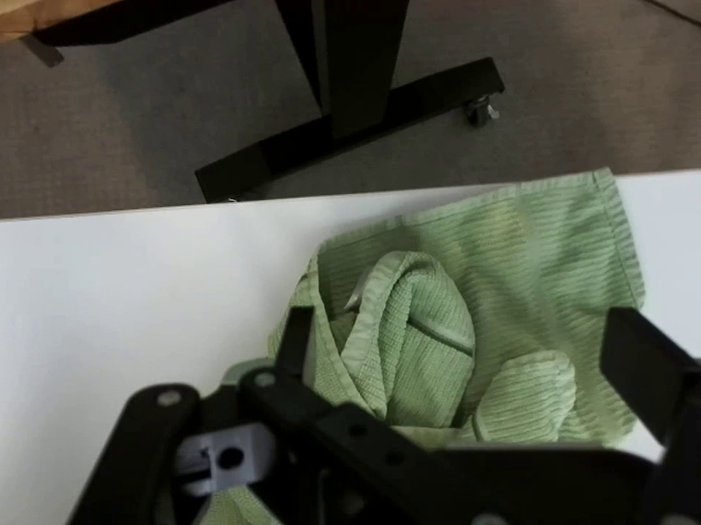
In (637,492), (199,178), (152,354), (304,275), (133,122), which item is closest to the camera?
(637,492)

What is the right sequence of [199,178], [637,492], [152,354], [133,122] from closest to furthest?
[637,492], [152,354], [199,178], [133,122]

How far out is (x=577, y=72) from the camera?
1170 mm

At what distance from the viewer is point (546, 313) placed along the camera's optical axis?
35.5cm

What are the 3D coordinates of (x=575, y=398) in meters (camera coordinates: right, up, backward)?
(0.135, -0.082, -0.320)

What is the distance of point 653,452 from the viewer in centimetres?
35.2

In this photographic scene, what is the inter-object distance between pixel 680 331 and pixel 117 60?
1.174 m

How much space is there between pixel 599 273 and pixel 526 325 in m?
0.061

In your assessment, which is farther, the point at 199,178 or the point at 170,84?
the point at 170,84

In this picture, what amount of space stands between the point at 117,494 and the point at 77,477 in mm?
312

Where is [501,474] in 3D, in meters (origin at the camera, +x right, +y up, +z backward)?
(0.025, -0.035, -0.089)

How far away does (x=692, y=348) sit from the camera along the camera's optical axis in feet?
1.176

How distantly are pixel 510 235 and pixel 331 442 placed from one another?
29.1 centimetres

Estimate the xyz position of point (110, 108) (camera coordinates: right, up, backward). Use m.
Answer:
(-0.505, 0.326, -1.141)

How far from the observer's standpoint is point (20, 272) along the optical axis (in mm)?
355

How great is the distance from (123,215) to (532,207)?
0.898 feet

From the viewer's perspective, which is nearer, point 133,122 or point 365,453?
point 365,453

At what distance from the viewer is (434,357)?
32.3 centimetres

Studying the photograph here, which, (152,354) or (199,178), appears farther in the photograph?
(199,178)

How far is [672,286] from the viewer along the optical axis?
362 millimetres

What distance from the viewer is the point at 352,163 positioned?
3.745 ft

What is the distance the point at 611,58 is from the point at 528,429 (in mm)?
1132

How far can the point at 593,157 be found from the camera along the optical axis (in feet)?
3.772
